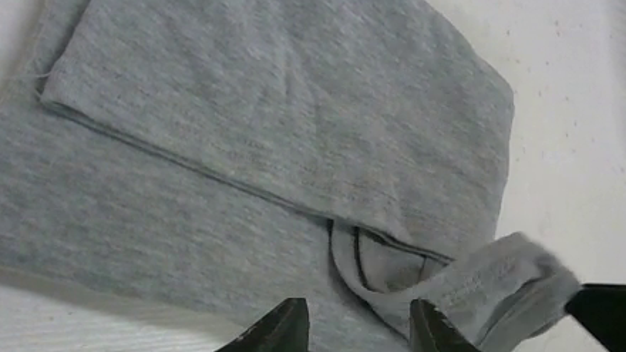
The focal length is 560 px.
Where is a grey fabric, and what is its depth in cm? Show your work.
Position in the image: (256, 127)
Edges: (40, 23), (561, 309)
Apparent span = sqrt((561 - 40)**2 + (309 - 23)**2) = 594 px
Real span ~ 20.5 cm
Distance from the camera = focal length * real span / apparent span = 560 * 20.5 / 594 = 19.3 cm
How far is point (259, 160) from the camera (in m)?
0.206
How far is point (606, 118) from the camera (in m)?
0.472
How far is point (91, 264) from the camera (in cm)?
16.4
